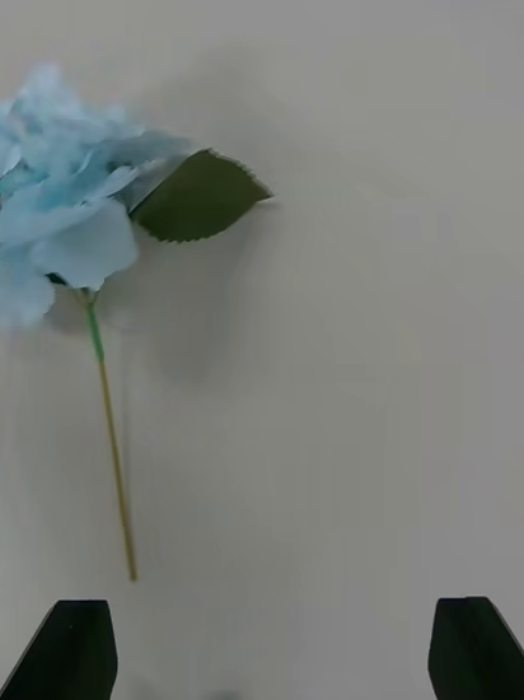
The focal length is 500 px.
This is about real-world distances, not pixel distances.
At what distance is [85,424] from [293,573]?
0.546ft

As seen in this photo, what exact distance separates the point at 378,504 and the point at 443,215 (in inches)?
5.68

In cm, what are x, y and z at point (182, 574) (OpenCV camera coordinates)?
(-4.8, 13.7, 29.9)

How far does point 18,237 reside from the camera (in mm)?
209

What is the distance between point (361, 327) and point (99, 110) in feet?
0.75

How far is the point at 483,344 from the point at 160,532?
0.707 feet

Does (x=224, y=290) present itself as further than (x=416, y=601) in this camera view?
Yes

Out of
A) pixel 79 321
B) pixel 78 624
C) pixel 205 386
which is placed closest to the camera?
pixel 78 624

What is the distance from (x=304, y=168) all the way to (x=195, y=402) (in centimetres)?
14.5

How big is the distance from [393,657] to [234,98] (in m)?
0.31

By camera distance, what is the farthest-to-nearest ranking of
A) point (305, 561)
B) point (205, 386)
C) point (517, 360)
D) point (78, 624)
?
point (205, 386) > point (305, 561) > point (517, 360) > point (78, 624)

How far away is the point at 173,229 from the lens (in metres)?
0.28

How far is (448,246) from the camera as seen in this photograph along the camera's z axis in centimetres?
23.7

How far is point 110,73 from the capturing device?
0.33 metres

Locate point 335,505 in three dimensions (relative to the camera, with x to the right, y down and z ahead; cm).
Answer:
(3.8, 8.1, 25.8)

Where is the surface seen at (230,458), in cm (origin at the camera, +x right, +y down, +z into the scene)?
(-1.8, 6.3, 28.6)

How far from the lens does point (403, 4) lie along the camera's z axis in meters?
0.25

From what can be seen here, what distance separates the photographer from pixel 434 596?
0.775 ft

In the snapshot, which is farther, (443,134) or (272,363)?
(272,363)

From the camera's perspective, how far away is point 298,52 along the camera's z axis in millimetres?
272

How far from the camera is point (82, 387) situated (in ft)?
1.10

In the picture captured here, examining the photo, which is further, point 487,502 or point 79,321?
point 79,321

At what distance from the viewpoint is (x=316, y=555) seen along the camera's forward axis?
262 millimetres
